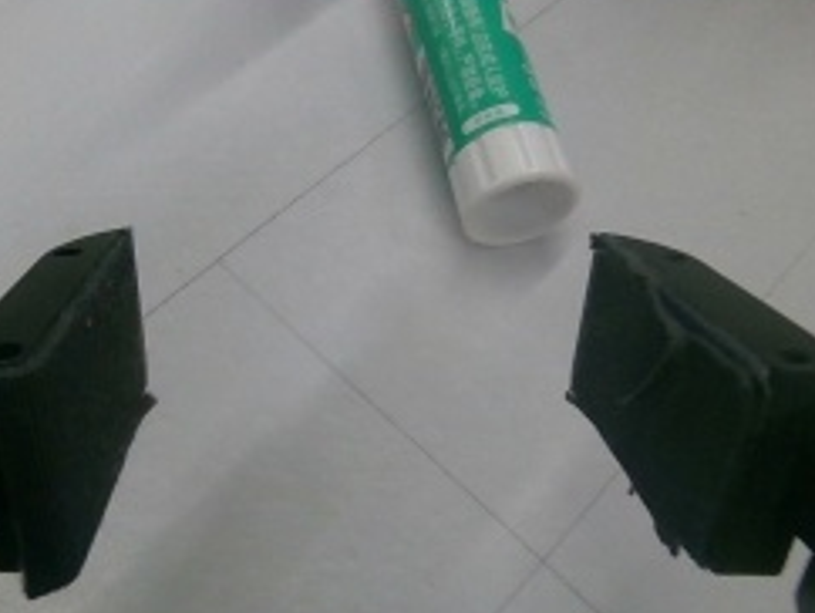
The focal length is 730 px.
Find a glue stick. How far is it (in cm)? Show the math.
Position in the image: (513, 183)
Opposite edges: (429, 103), (529, 73)
Apparent size = sqrt((529 - 429)**2 + (103 - 73)**2) = 104 px
Actual size ~ 2.3 cm
Distance from the camera = focal length * actual size / apparent size = 730 * 2.3 / 104 = 16.1 cm
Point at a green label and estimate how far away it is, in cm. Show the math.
Position in the image: (473, 69)
Opposite edges: (418, 64), (515, 33)
Apparent size = sqrt((515 - 418)**2 + (64 - 33)**2) = 102 px
Actual size ~ 2.2 cm
Distance from the camera = focal length * actual size / apparent size = 730 * 2.2 / 102 = 15.7 cm
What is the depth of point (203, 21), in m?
0.20
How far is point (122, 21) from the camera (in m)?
0.20
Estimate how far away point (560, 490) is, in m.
0.14
